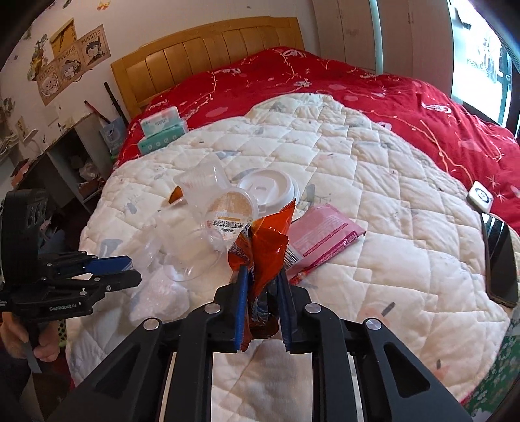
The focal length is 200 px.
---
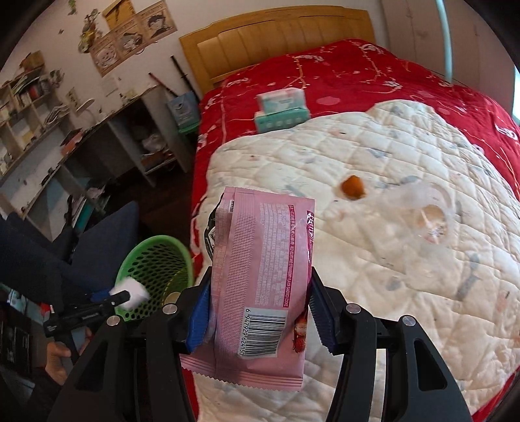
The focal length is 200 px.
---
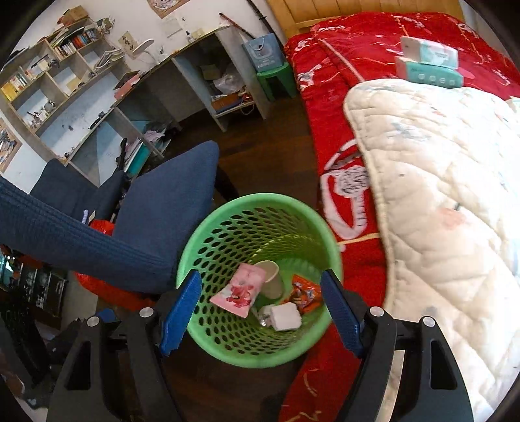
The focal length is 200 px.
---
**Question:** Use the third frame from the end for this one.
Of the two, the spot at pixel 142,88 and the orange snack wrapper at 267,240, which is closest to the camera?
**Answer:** The orange snack wrapper at 267,240

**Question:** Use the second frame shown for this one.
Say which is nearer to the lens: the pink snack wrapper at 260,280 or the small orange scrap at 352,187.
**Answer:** The pink snack wrapper

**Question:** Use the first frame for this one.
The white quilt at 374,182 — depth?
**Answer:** 0.262 m

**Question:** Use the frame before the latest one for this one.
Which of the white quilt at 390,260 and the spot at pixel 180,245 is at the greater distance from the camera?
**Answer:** The spot at pixel 180,245

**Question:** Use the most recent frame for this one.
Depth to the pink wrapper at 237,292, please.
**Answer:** 0.377 m

